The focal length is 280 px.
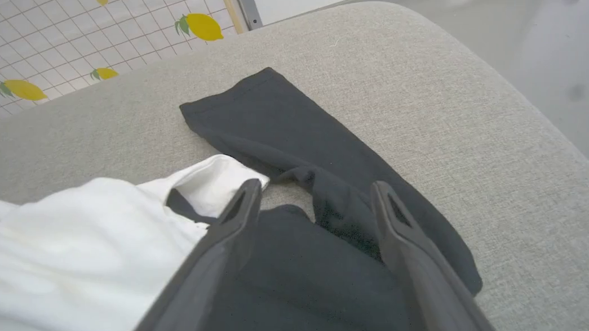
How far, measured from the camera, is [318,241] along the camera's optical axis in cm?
16.0

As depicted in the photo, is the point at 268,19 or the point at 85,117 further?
the point at 268,19

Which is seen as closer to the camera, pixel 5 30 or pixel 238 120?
pixel 238 120

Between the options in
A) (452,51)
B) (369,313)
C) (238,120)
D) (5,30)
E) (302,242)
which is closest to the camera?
(369,313)

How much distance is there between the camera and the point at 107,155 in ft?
0.833

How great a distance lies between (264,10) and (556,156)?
0.929m

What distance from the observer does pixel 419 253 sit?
2.93 inches

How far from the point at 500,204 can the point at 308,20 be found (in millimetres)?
304

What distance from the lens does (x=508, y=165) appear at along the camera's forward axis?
176mm

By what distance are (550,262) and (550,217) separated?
0.029 m

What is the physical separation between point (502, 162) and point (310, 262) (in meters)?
0.144

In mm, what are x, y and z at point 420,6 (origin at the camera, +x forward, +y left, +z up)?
(938, -440, 557)

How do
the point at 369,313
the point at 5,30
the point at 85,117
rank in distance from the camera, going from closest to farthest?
the point at 369,313 → the point at 85,117 → the point at 5,30

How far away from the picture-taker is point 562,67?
0.645 metres

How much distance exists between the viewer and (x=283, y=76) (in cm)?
25.9

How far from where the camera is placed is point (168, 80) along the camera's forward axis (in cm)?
32.0

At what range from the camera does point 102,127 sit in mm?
286

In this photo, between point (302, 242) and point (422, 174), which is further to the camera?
point (422, 174)

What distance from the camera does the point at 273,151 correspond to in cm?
20.0

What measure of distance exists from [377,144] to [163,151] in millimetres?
177

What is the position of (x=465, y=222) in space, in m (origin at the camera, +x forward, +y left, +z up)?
(0.159, -0.101, -0.034)

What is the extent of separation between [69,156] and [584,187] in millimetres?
407

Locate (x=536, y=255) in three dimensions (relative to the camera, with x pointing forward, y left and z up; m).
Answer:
(0.141, -0.130, -0.049)
